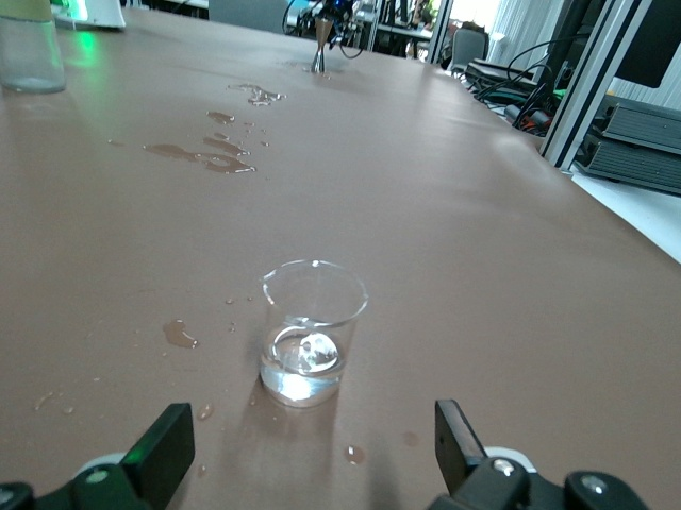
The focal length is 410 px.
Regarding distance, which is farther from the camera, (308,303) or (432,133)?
(432,133)

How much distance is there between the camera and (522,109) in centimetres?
94.0

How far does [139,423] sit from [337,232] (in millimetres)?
225

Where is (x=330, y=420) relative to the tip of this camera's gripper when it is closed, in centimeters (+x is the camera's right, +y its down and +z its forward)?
(0.5, 2.3, 4.3)

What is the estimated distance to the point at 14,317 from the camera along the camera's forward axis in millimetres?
225

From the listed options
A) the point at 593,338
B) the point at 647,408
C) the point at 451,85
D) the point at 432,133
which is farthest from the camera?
the point at 451,85

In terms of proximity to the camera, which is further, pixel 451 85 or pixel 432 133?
pixel 451 85

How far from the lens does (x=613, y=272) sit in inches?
15.55

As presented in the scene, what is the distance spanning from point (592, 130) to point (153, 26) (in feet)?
3.980

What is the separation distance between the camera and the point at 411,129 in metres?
0.726

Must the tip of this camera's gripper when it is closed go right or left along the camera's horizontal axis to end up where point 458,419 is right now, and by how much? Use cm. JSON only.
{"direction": "right", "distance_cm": 4.8}

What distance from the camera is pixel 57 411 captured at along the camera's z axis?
7.28 inches

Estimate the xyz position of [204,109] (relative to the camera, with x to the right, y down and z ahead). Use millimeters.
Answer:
(-205, -218, 609)

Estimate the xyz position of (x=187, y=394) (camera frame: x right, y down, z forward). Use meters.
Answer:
(-0.077, 0.069, 0.204)

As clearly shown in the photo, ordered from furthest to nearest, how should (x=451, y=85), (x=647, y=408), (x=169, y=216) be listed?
(x=451, y=85) > (x=169, y=216) > (x=647, y=408)

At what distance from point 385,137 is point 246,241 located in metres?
0.394

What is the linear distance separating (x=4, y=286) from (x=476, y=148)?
654 millimetres

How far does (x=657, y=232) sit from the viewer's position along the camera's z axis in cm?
53.4

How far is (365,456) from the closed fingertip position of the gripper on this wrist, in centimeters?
5.1

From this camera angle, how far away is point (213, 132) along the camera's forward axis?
1.755ft

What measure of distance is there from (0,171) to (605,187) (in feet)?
2.628

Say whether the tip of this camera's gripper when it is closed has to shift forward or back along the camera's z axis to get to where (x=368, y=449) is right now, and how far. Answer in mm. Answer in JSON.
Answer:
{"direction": "forward", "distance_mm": 33}

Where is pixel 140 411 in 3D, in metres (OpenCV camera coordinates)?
(-0.095, 0.073, 0.192)

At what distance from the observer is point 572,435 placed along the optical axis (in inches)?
8.84

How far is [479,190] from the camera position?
0.521 meters

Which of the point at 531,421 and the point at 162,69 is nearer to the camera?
the point at 531,421
